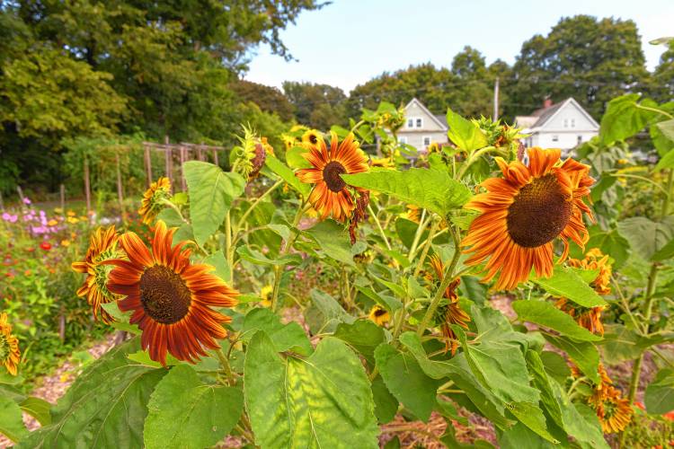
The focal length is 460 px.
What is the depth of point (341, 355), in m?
0.78
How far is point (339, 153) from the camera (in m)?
0.95
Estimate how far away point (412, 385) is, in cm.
82.6
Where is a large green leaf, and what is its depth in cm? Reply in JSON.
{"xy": [415, 188], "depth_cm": 74.8}
